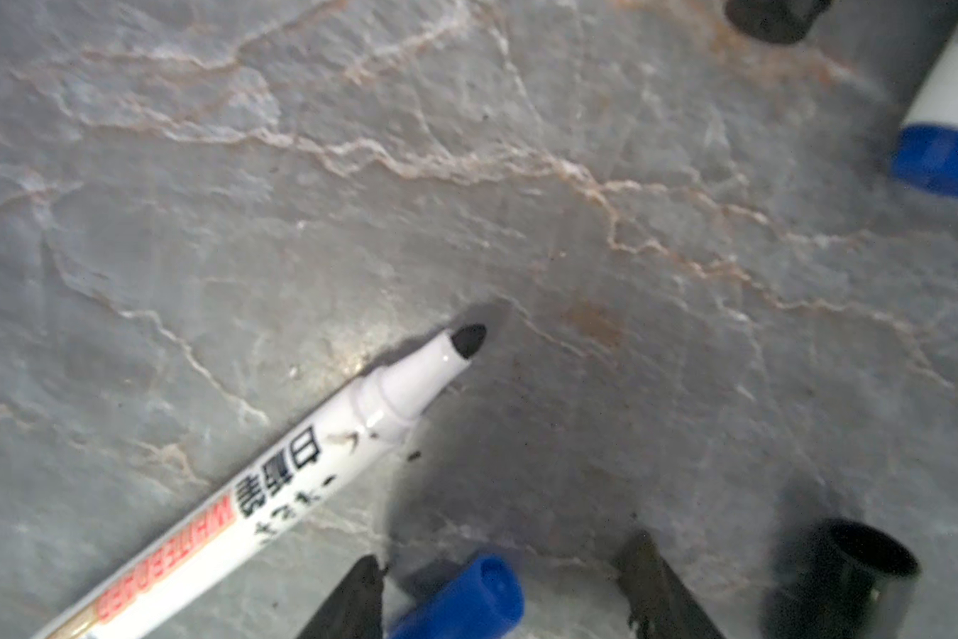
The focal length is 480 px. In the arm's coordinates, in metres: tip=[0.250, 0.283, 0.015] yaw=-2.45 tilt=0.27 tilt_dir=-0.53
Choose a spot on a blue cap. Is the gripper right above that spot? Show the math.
Blue cap: at (451, 629)
Going straight down, the gripper lands at: (504, 582)
Gap right in the picture ≈ -0.009 m
Gap up in the picture ≈ -0.005 m
Picture right, in the arm's axes = (cos(yaw), sin(yaw)) = (cos(-2.45), sin(-2.45)) = (-0.770, -0.638)
Picture up, in the arm's axes = (-sin(yaw), cos(yaw)) = (0.638, -0.770)
Move = gap right × picture right + gap up × picture up = -0.009 × (-0.770, -0.638) + (-0.005) × (0.638, -0.770) = (0.004, 0.010) m
Target = tip + move = (0.250, 0.283) + (0.004, 0.010) = (0.254, 0.293) m
Distance to move = √(0.004² + 0.010²) = 0.011 m
Lined up (within 0.02 m)? 0.011 < 0.02, so yes
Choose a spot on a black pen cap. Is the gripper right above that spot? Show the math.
Black pen cap: at (858, 593)
Going straight down, the gripper lands at: (504, 582)
Gap right in the picture ≈ 0.060 m
Gap up in the picture ≈ 0.009 m (as if seen from straight overhead; perspective puts the point's pixel below the landing spot)
Picture right, in the arm's axes = (cos(yaw), sin(yaw)) = (cos(-2.45), sin(-2.45)) = (-0.770, -0.638)
Picture up, in the arm's axes = (-sin(yaw), cos(yaw)) = (0.638, -0.770)
Move = gap right × picture right + gap up × picture up = 0.060 × (-0.770, -0.638) + 0.009 × (0.638, -0.770) = (-0.040, -0.045) m
Target = tip + move = (0.250, 0.283) + (-0.040, -0.045) = (0.210, 0.238) m
Distance to move = √((-0.040)² + (-0.045)²) = 0.060 m
Lined up (within 0.02 m)? 0.060 ≥ 0.02, so no
